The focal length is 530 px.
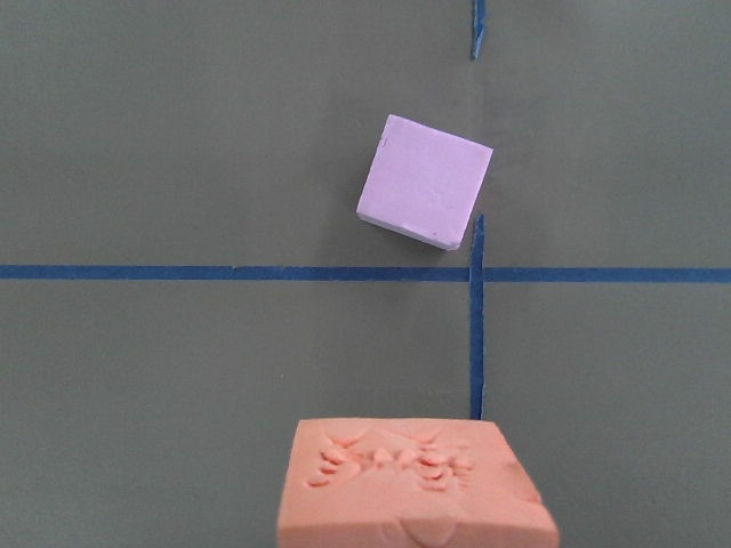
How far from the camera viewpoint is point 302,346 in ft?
1.192

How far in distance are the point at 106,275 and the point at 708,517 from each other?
1.448 feet

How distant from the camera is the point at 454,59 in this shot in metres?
0.353

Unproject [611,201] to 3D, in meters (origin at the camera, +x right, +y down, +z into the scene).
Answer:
(0.163, -0.050, 0.353)

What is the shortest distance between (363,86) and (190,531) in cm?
32.9

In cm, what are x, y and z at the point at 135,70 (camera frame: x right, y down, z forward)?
(-15.7, -14.1, 36.1)

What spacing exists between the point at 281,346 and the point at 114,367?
0.117 m

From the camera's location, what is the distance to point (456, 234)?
0.298 m

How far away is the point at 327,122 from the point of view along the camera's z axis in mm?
358

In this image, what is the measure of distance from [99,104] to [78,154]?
3.7 cm

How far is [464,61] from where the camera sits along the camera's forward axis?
1.159ft

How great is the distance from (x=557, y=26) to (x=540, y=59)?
0.080 ft

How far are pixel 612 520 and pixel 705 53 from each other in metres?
0.317

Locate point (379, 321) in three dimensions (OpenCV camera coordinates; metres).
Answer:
(0.009, 0.030, 0.361)

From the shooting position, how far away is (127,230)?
1.196 ft

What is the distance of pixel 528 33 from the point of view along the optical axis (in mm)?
351

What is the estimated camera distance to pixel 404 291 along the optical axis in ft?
1.180

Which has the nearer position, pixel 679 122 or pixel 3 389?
pixel 679 122

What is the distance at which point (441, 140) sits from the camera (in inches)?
11.71
